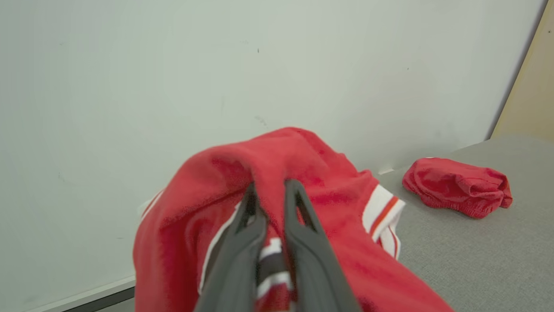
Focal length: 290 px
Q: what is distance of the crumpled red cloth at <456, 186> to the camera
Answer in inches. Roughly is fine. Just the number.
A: 21
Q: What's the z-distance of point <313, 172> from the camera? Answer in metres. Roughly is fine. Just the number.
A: 0.13
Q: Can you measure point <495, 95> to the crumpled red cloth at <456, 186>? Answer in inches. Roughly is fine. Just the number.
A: 47
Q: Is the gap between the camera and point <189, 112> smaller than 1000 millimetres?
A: yes
